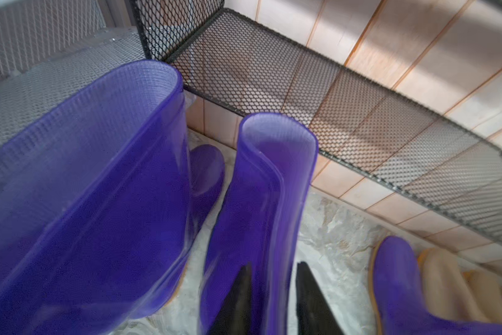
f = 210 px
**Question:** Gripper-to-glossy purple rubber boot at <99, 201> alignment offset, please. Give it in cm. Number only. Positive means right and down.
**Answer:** -7.9, -2.8

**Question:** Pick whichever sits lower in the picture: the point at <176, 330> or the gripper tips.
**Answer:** the point at <176, 330>

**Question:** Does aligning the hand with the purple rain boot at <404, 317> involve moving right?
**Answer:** yes

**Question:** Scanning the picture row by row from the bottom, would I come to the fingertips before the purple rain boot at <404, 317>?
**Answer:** no

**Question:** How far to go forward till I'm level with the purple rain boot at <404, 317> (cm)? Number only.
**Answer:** 9.9

